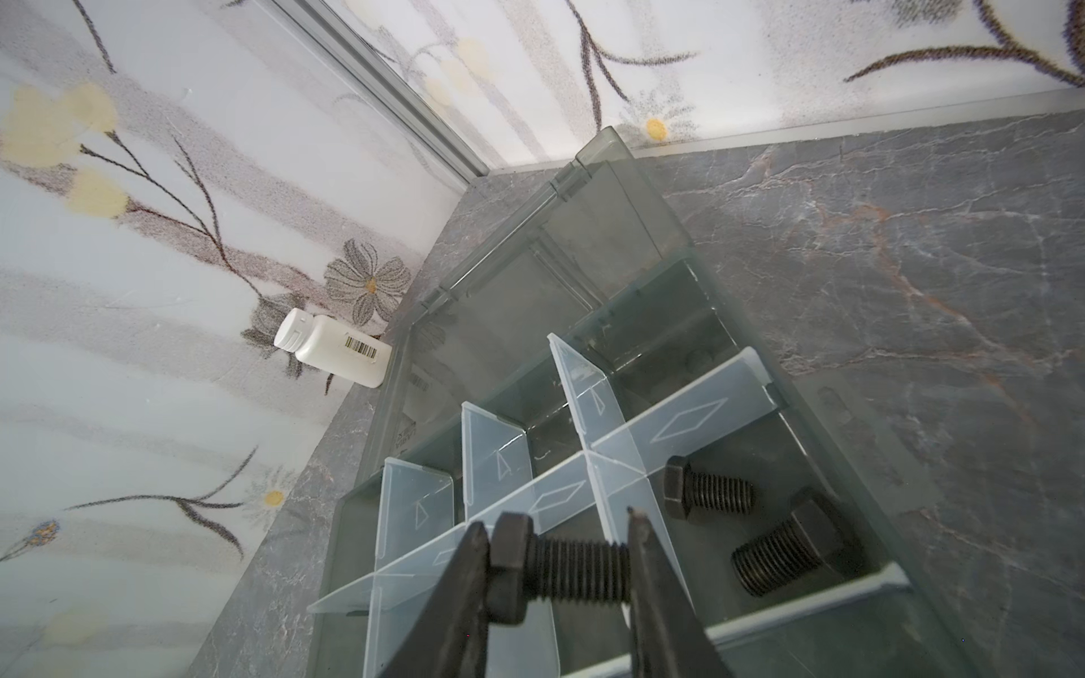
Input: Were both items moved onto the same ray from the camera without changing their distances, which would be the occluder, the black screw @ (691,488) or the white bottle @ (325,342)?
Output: The black screw.
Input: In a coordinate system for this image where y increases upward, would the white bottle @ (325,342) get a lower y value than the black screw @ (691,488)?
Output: No.
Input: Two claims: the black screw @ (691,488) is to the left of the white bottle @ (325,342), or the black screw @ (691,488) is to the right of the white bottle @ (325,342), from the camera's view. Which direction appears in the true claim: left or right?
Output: Right.
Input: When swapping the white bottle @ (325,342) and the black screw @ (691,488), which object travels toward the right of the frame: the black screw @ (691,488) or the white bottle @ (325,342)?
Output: The white bottle.
